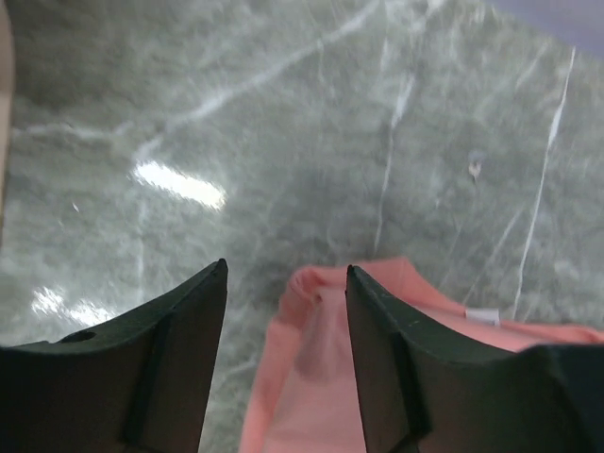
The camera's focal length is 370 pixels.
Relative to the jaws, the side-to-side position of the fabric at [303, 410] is 0.008 m right.
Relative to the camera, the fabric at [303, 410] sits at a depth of 0.178 m.
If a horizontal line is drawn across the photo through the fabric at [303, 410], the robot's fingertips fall above it.
